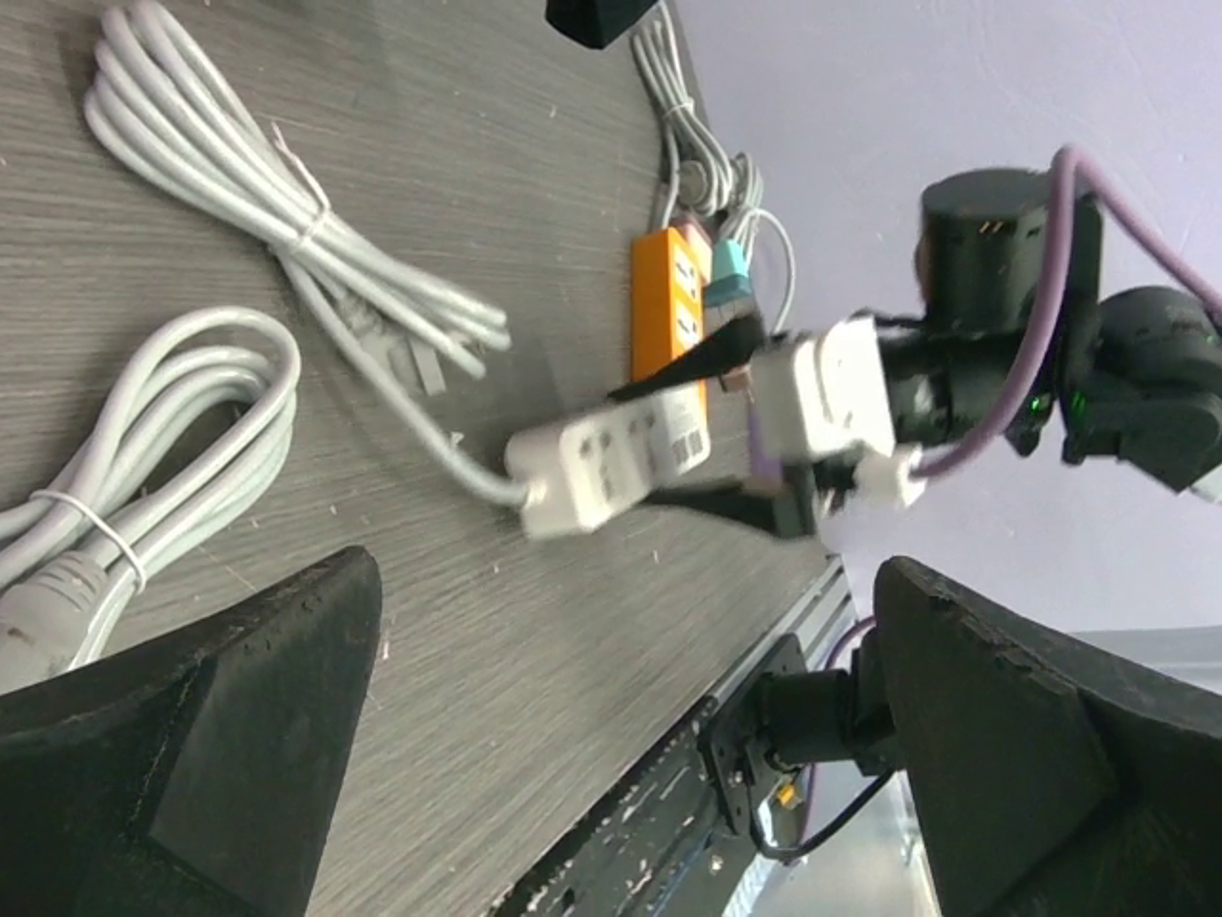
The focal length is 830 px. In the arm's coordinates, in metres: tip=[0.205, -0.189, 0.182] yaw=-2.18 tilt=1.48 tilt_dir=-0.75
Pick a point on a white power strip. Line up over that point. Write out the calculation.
White power strip: pixel (594, 459)
Going straight down, the gripper lands at: (101, 691)
Gap right in the image ≈ 0.160 m
Gap up in the image ≈ 0.139 m
Image right, in the arm's axes = (cos(yaw), sin(yaw)) = (cos(-2.18), sin(-2.18)) = (-0.572, -0.820)
Image up, in the arm's axes = (-sin(yaw), cos(yaw)) = (0.820, -0.572)
Move = gap right × image right + gap up × image up = 0.160 × (-0.572, -0.820) + 0.139 × (0.820, -0.572) = (0.022, -0.211) m
New position = tip + move = (0.205, -0.189) + (0.022, -0.211) = (0.227, -0.400) m
Length of the move = √(0.022² + (-0.211)²) = 0.212 m
Already lined up (within 0.02 m)? 0.212 ≥ 0.02, so no
